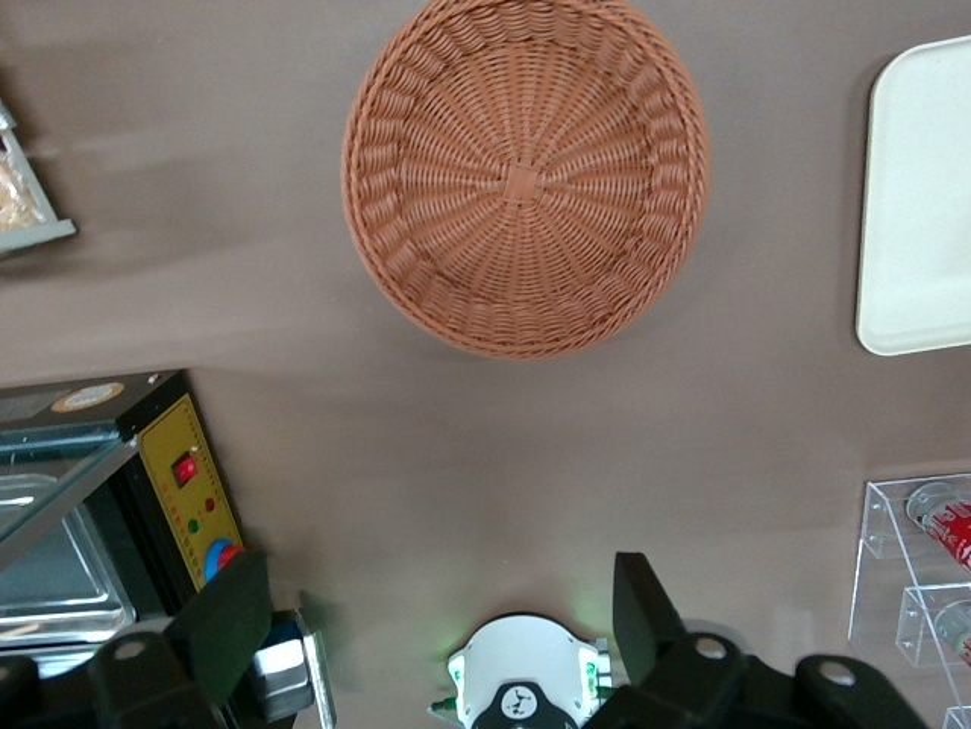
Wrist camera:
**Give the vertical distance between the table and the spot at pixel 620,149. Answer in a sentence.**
It's 1.5 cm up.

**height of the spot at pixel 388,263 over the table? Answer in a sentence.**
Its height is 4.5 cm.

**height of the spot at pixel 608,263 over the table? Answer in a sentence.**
It's 1.7 cm up.

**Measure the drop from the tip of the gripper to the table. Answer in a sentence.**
The drop is 41.7 cm.

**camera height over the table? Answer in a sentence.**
It's 54.7 cm up.

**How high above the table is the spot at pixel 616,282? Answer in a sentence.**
Its height is 2.9 cm.

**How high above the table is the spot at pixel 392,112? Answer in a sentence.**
Its height is 3.1 cm.

